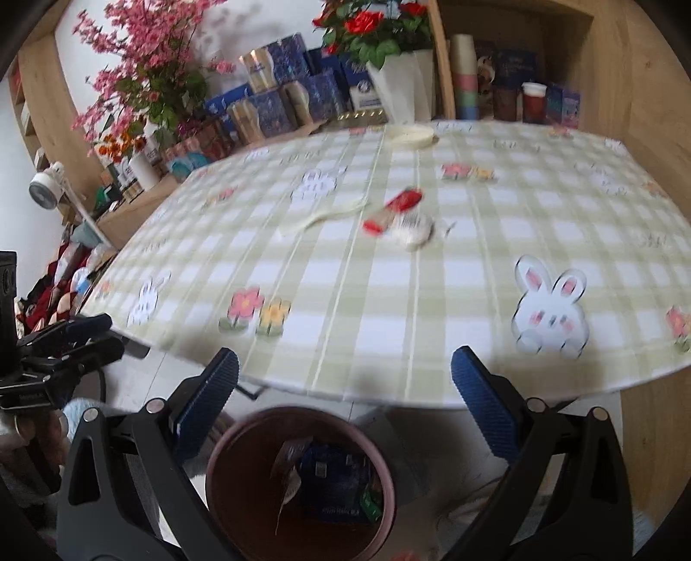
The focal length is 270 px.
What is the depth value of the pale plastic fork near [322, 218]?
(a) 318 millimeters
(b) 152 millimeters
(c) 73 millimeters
(a) 318 millimeters
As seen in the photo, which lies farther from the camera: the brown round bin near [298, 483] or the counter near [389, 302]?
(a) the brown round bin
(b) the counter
(a) the brown round bin
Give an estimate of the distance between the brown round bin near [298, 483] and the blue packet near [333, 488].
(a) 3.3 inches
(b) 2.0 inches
(a) 3.3 inches
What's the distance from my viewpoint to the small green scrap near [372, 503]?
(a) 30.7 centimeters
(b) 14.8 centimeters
(a) 30.7 centimeters
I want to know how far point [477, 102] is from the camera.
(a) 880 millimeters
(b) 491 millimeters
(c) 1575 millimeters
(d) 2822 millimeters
(b) 491 millimeters
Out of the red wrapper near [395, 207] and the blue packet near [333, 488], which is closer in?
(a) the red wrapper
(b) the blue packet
(a) the red wrapper
